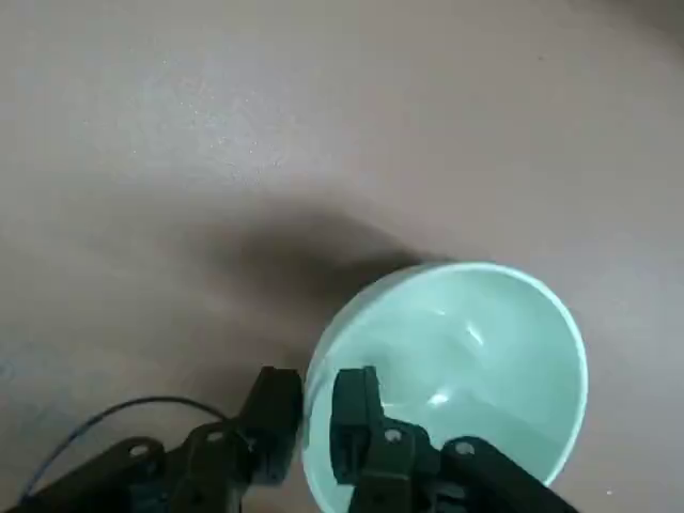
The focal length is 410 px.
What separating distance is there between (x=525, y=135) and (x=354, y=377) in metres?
0.15

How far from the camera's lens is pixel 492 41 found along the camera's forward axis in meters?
0.20

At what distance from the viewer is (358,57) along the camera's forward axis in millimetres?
187

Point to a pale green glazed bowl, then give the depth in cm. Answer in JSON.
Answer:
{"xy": [470, 353], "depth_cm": 19.2}

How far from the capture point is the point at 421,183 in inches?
7.91

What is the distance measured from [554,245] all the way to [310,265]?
130 mm

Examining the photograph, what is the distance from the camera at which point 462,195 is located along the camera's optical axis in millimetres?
206

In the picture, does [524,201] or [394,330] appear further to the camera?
[524,201]

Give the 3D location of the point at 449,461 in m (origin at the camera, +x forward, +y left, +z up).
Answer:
(0.095, -0.024, -0.047)

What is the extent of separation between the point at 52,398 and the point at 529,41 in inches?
11.01

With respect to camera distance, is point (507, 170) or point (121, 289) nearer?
point (121, 289)

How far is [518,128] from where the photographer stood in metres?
0.21

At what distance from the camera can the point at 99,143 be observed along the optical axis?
6.82 inches

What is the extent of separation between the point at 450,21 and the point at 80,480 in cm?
21.7

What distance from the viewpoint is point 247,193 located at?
187mm

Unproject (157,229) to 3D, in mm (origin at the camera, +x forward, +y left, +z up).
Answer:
(183, 83, 14)

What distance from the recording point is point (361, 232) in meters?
0.20
